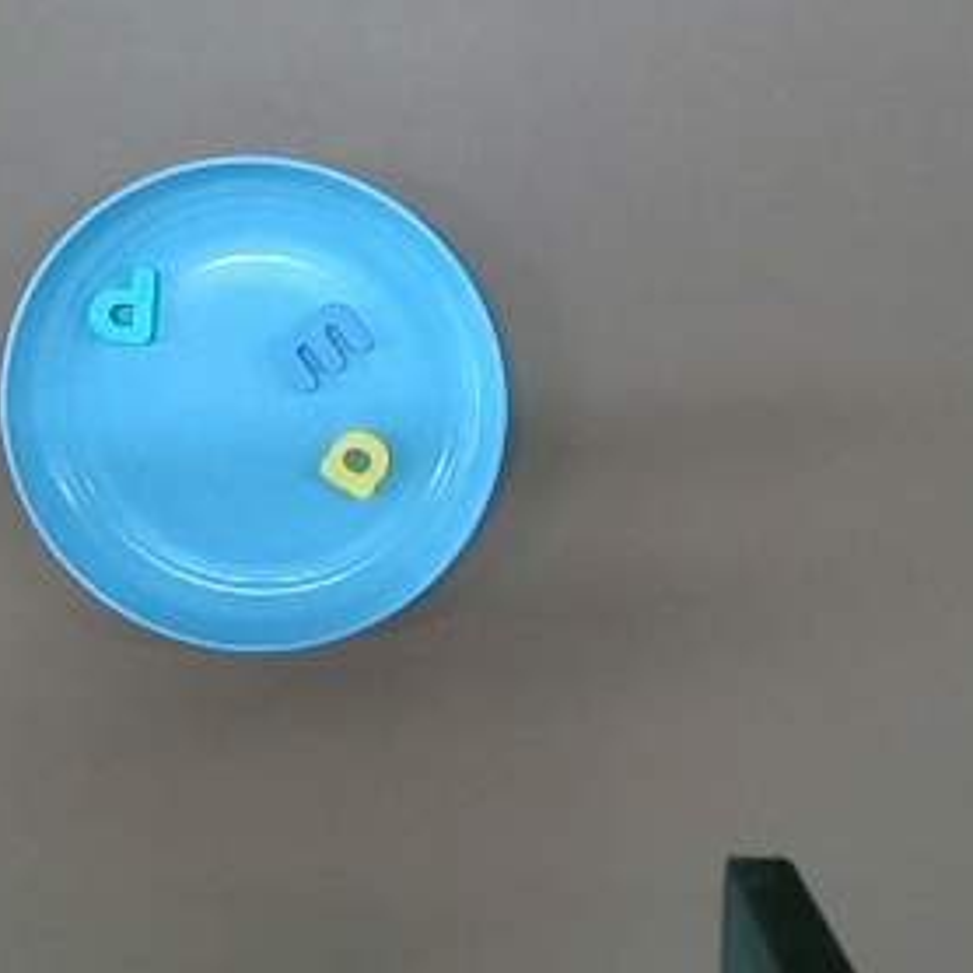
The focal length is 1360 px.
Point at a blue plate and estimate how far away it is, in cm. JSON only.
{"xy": [232, 519], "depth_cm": 55.7}
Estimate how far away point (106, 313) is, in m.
0.539
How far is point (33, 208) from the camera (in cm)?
54.1
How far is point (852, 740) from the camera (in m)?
0.581
